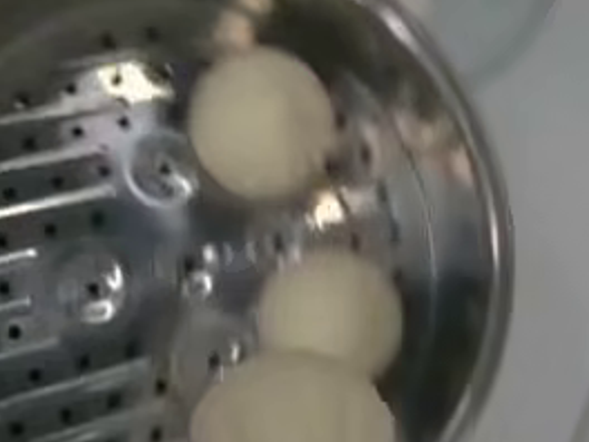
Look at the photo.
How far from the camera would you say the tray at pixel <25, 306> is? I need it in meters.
Somewhere near 0.36 m.

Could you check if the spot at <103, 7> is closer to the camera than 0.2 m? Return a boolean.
false

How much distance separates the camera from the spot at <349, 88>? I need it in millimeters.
406 mm from the camera.

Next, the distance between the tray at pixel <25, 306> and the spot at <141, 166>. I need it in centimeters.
My estimate is 9 cm.

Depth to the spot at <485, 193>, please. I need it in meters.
0.37 m from the camera.

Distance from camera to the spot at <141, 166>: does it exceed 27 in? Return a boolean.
false

